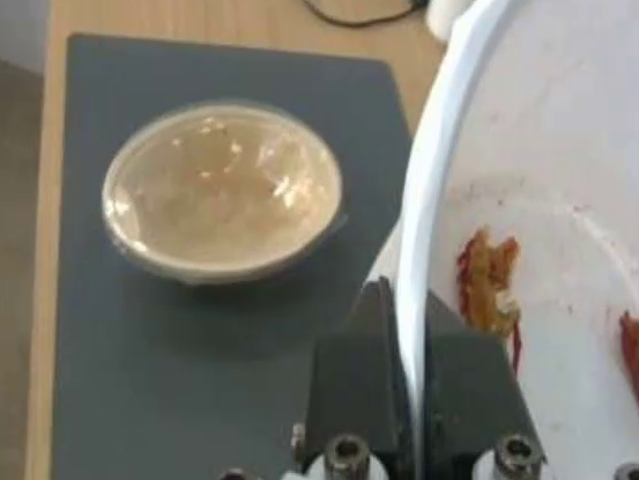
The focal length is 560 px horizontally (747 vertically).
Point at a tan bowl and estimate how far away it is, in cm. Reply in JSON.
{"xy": [223, 190], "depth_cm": 55.3}
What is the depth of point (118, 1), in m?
0.670
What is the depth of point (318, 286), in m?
0.567
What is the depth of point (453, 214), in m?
0.192
